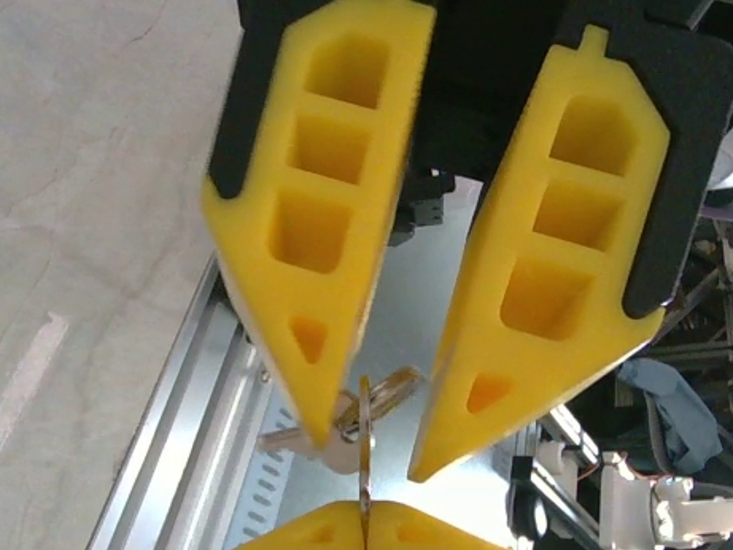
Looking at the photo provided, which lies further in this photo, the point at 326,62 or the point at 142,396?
the point at 142,396

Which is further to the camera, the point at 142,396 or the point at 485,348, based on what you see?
the point at 142,396

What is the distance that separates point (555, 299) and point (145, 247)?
0.344 meters

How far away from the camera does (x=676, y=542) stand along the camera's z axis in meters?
0.924

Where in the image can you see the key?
(364, 460)

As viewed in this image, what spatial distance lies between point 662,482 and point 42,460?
0.909 m

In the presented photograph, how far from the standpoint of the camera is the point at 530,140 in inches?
3.39

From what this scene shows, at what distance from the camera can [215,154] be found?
8.7 cm

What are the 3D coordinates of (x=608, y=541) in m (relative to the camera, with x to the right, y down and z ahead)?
(0.366, 0.403, 0.926)

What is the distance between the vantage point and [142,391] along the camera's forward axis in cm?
36.9

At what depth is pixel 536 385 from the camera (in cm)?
8.3

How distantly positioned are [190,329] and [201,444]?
7.4cm

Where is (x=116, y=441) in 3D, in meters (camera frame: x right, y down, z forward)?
(-0.142, 0.095, 0.350)

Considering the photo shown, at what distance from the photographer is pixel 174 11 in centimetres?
44.5

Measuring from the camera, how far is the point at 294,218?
0.090 m

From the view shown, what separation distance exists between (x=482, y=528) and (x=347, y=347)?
2.221ft

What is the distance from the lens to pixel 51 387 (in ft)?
1.071

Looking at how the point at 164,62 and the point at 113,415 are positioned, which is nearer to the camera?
the point at 113,415
